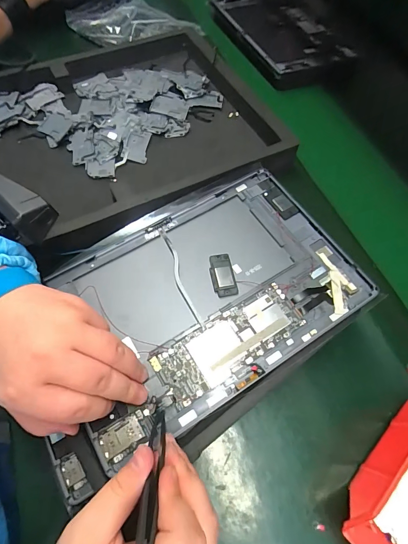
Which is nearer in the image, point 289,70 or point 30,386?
point 30,386

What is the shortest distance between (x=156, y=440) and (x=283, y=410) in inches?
4.67

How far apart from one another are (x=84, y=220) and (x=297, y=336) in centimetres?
23.2

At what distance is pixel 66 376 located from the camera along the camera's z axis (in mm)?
188

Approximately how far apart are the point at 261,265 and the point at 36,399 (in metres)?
0.199

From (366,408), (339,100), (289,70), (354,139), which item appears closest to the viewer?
(366,408)

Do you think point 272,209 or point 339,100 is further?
point 339,100

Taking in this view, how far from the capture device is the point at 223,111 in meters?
0.434

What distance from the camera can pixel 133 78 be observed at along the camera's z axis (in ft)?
1.462

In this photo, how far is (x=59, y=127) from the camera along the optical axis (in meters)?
0.402

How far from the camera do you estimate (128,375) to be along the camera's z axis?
8.73 inches

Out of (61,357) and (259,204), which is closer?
(61,357)

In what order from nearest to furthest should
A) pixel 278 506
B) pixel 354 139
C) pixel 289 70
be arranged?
pixel 278 506, pixel 289 70, pixel 354 139

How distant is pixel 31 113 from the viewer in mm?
417

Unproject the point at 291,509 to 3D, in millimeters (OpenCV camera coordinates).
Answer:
(69, 187, 252)

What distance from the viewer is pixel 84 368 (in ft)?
0.640

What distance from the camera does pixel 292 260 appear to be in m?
0.290

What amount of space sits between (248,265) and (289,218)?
0.214 ft

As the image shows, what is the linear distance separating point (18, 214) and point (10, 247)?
0.082 feet

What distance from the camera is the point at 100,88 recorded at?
0.439 meters

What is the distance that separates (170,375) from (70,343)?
0.284 ft

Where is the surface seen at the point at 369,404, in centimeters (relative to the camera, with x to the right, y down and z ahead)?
(14.7, 11.8, 28.4)

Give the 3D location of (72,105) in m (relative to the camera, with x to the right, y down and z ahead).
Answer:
(-0.179, -0.226, 0.434)
